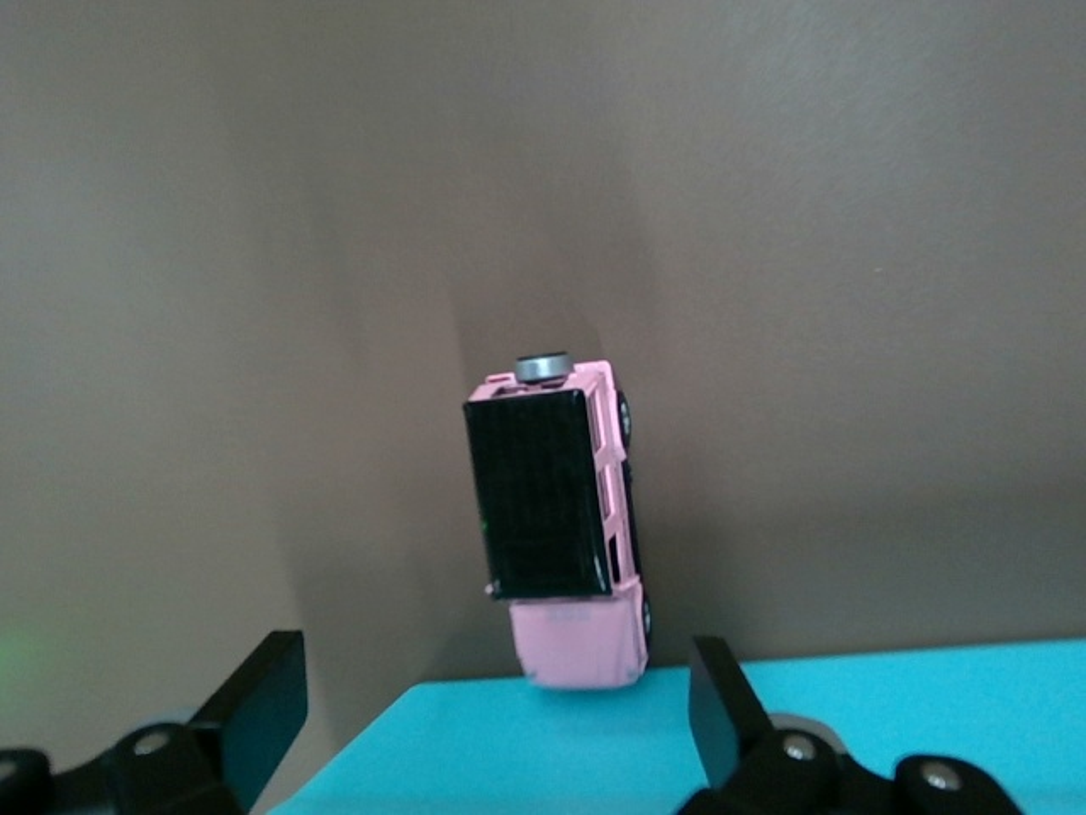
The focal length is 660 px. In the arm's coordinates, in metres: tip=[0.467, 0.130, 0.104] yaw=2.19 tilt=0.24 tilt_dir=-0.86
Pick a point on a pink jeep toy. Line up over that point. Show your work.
Pink jeep toy: at (557, 528)
Where the gripper would land: (554, 565)
Offset right in the picture ~ 0.001 m
Offset up in the picture ~ 0.012 m
Picture right, in the arm's axes = (cos(yaw), sin(yaw)) = (cos(2.19), sin(2.19)) = (-0.580, 0.814)
Picture up, in the arm's axes = (-sin(yaw), cos(yaw)) = (-0.814, -0.580)
Move = offset right * picture right + offset up * picture up = 0.001 * (-0.580, 0.814) + 0.012 * (-0.814, -0.580) = (-0.010, -0.006) m
Goal = tip + move = (0.467, 0.130) + (-0.010, -0.006) = (0.457, 0.124) m
Distance to move = sqrt((-0.010)**2 + (-0.006)**2) = 0.012 m
Lined up already (within 0.02 m)? 0.012 < 0.02, so yes
